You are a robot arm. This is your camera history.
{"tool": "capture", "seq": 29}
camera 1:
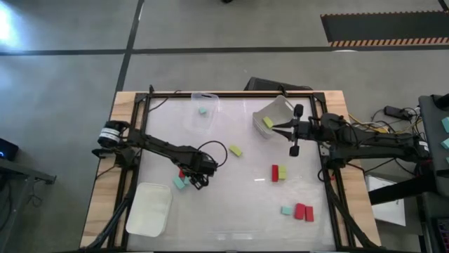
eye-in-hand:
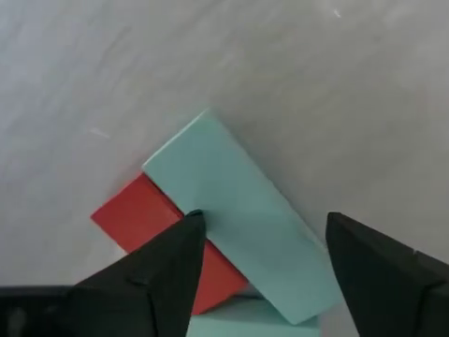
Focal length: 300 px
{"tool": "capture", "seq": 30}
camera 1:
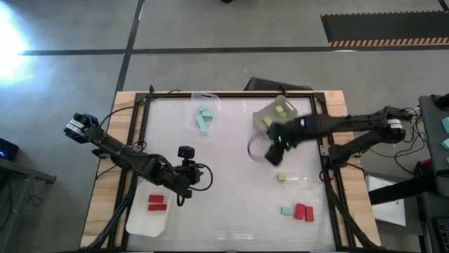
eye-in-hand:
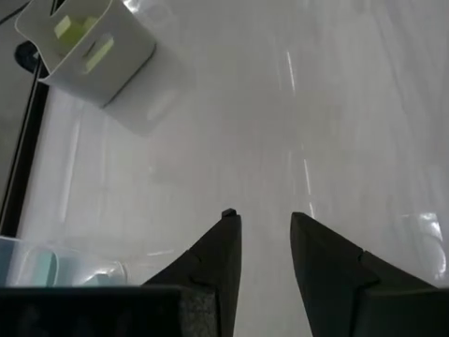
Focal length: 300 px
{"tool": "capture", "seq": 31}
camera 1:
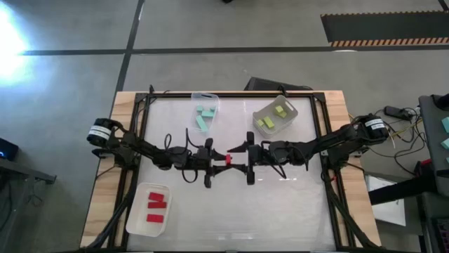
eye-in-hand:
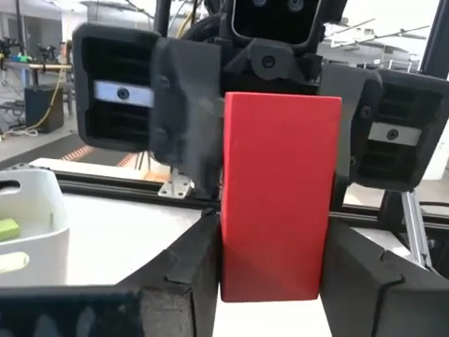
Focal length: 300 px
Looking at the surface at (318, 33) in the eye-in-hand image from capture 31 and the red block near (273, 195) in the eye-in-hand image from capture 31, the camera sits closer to the red block near (273, 195) in the eye-in-hand image from capture 31.
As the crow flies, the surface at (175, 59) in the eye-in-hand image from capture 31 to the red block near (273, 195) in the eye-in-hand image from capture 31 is 3.0 inches.
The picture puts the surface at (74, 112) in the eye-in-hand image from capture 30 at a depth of 18.1 inches.
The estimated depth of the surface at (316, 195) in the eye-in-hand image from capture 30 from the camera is 9.4 inches.
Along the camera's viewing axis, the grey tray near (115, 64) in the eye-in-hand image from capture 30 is 15.2 inches out.
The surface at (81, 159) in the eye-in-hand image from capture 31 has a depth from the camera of 125.7 inches.
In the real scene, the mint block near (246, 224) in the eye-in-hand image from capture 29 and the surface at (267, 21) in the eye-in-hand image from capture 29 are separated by 2.7 inches, point to point.
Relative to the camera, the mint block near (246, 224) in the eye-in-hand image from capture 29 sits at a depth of 4.3 inches.
